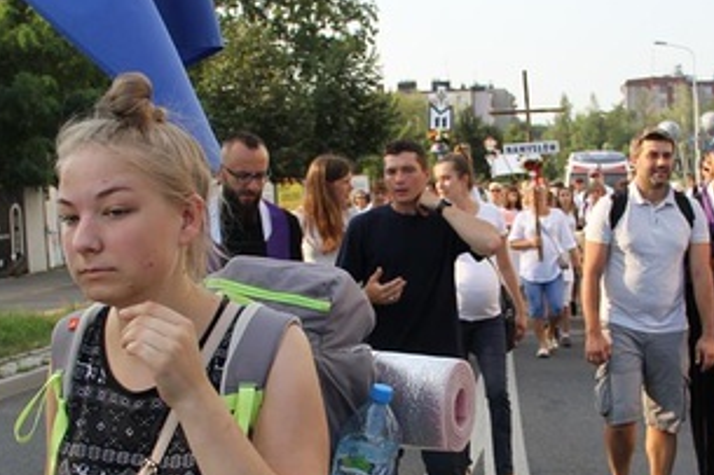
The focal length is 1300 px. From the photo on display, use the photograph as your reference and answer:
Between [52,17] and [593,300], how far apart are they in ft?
13.6

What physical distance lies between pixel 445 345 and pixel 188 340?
396cm

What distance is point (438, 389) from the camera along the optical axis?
2.16 meters

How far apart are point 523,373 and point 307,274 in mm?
10648

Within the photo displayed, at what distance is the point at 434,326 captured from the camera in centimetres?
556

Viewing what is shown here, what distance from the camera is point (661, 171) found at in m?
6.14

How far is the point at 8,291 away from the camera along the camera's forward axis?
86.4 feet

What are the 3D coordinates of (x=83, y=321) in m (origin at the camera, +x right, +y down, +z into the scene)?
(-0.43, 0.13, 2.06)

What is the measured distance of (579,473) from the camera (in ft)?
25.1

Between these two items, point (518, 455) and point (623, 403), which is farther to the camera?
point (518, 455)

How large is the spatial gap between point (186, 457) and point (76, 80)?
35.7m

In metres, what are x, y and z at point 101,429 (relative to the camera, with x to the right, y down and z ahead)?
(-0.37, 0.28, 1.91)

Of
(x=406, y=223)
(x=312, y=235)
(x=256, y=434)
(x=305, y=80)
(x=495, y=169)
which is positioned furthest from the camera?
(x=305, y=80)

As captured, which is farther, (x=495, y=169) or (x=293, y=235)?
(x=495, y=169)

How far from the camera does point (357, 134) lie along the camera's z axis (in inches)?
1912

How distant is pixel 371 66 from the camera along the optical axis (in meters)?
50.7

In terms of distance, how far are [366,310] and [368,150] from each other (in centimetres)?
4774

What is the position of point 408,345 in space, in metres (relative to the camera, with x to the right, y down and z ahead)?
(0.22, 0.46, 5.55)

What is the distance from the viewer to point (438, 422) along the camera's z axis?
214 cm

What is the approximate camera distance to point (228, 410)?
175 centimetres

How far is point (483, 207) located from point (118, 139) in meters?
8.53

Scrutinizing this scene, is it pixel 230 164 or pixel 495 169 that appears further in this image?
pixel 495 169

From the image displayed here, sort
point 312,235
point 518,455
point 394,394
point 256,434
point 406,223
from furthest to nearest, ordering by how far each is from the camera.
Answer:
point 518,455 > point 312,235 > point 406,223 > point 394,394 > point 256,434
